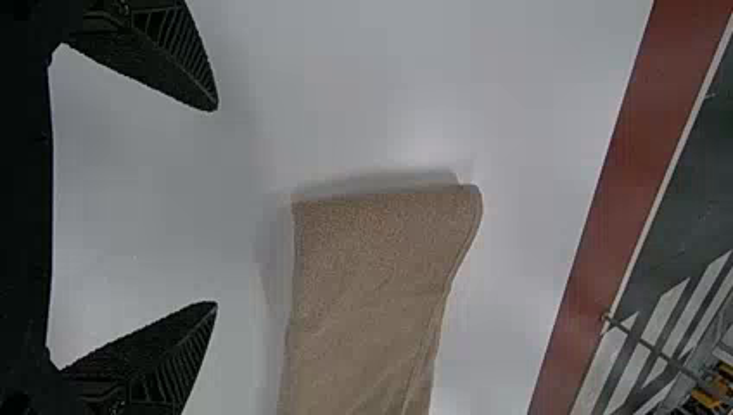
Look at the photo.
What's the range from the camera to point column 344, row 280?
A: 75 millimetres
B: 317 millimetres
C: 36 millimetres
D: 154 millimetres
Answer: B: 317 millimetres
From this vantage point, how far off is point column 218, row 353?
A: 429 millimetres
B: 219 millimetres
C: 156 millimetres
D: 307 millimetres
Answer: D: 307 millimetres
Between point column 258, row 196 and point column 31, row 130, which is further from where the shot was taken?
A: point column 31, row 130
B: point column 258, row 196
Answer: B: point column 258, row 196
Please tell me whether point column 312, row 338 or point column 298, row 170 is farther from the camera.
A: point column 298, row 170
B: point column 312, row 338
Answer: B: point column 312, row 338
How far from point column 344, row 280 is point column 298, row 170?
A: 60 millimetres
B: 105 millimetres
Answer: B: 105 millimetres
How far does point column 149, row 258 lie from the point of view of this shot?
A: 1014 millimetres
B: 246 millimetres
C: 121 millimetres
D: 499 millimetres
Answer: B: 246 millimetres
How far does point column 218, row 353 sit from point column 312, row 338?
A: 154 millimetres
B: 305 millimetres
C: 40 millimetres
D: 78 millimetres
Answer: D: 78 millimetres
